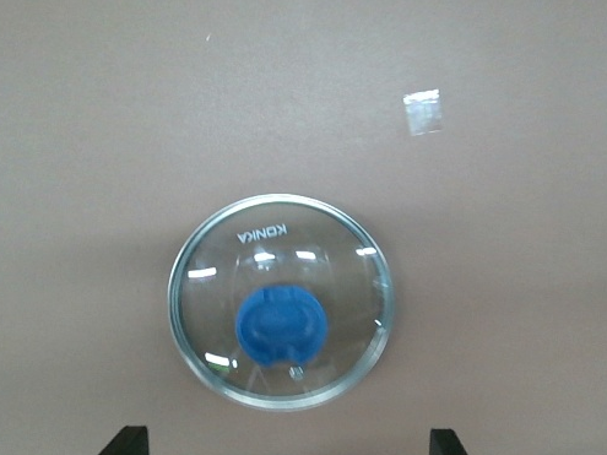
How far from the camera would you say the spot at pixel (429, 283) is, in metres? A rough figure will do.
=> 0.37
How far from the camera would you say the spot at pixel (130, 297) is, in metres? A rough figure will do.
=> 0.37
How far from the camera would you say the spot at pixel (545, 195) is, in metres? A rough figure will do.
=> 0.36
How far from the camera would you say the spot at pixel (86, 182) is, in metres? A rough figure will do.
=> 0.35
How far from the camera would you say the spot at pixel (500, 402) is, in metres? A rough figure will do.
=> 0.39
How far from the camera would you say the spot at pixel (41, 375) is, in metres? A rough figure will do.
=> 0.37
